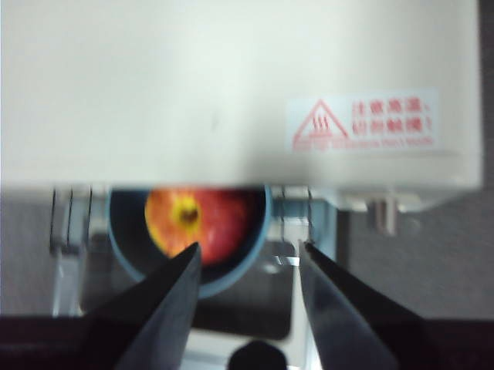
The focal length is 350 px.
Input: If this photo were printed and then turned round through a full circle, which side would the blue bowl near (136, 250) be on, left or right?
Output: left
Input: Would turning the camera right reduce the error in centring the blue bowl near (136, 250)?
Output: no
